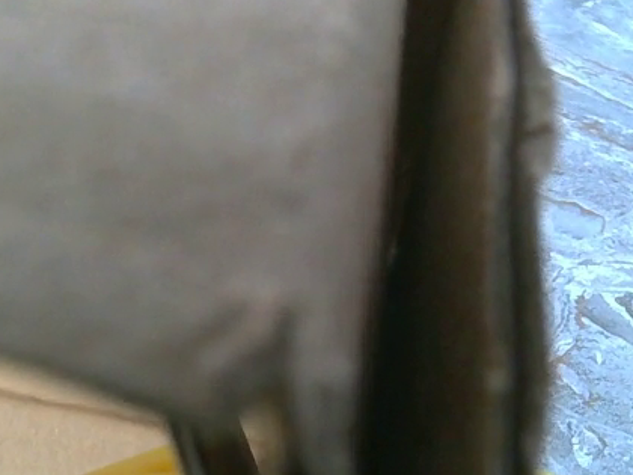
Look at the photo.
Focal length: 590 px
1. Compute the depth of pixel column 630, row 422 in camera coordinates. In inches, please.
8.3 inches
2. Could you tell me how far apart pixel column 579, row 398 and pixel column 600, row 154 really are? In inches, please.
4.5 inches
3. Report the depth value at pixel column 579, row 398. In inches, please.
8.4 inches
